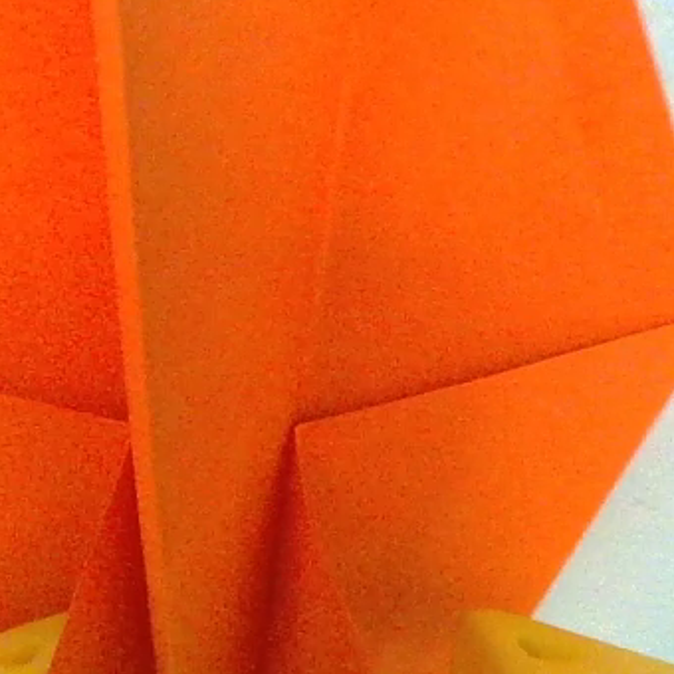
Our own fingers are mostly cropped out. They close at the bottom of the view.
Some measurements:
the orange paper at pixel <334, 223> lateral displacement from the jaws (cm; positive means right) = 0.6
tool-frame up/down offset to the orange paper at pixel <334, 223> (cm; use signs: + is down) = -4.7
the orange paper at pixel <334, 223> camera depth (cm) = 9.3
